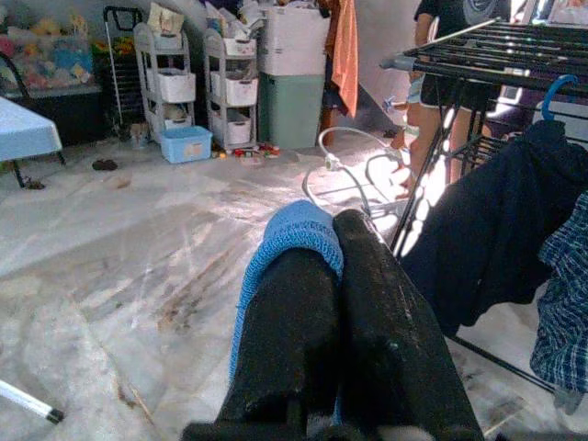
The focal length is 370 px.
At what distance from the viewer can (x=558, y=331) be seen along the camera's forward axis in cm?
58.4

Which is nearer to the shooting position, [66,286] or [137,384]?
[137,384]

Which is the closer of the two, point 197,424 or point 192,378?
point 197,424

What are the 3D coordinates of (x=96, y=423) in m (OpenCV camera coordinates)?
(-0.461, 0.483, 0.868)

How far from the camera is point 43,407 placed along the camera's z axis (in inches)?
33.64

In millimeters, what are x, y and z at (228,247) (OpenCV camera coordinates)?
(-269, 127, 1520)

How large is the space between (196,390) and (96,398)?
238 mm

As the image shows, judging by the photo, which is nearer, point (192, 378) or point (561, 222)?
point (561, 222)

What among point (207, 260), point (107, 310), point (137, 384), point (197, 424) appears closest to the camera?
point (197, 424)

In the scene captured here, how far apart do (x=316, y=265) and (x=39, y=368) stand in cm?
119.7

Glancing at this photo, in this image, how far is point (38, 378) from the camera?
3.120 ft

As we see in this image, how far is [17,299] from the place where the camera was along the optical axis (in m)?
1.181

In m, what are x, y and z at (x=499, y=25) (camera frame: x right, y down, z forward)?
(0.560, -0.523, 1.015)

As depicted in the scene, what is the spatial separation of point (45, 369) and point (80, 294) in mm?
289

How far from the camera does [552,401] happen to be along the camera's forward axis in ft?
3.356

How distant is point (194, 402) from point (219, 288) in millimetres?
429

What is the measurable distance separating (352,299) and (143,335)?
1176 mm

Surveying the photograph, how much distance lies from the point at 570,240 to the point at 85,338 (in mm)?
1176

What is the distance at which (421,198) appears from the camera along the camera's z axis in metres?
1.210

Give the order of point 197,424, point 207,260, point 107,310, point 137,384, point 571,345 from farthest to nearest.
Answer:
1. point 207,260
2. point 107,310
3. point 137,384
4. point 571,345
5. point 197,424

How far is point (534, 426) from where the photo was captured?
0.954 m

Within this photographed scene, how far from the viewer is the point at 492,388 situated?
1043 mm

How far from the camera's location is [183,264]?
1401mm
